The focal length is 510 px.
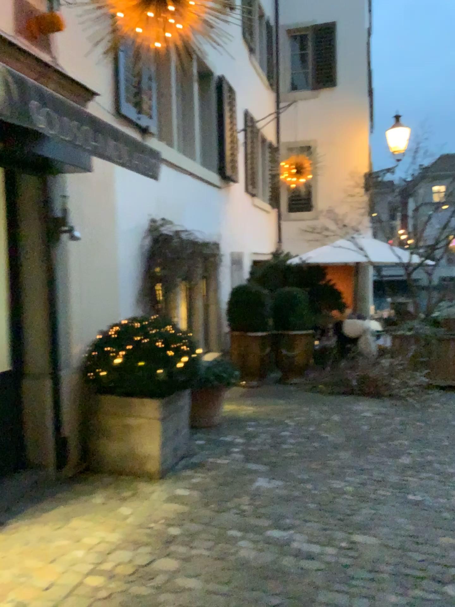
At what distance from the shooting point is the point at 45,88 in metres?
2.54

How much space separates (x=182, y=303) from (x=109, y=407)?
1.50 meters

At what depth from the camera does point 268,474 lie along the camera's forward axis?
364 cm

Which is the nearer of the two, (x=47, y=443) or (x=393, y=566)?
(x=393, y=566)

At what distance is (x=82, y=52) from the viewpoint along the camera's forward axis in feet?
12.1

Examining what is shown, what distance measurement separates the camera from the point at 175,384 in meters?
3.64

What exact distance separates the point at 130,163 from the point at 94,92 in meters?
1.33

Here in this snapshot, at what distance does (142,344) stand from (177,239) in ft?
4.89

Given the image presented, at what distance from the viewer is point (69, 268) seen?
3648 mm

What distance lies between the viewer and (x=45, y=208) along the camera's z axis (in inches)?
135

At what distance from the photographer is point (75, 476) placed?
3.52m

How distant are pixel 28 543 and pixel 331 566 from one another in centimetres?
152

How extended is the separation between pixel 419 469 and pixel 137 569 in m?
2.33

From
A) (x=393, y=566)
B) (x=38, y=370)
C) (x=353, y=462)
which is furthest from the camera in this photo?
(x=353, y=462)

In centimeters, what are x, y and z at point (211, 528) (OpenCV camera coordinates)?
(-9, 128, 279)

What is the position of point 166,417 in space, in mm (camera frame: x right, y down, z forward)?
(-445, 883, 3711)

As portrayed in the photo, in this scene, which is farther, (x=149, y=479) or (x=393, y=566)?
(x=149, y=479)

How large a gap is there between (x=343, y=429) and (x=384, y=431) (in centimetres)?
37

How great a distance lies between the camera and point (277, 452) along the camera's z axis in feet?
13.5

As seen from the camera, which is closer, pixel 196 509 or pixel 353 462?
pixel 196 509

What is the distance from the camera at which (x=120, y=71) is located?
168 inches

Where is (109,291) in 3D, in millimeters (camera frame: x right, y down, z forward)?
(-985, -44, 4242)

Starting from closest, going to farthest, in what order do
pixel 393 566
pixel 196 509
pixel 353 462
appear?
pixel 393 566 < pixel 196 509 < pixel 353 462
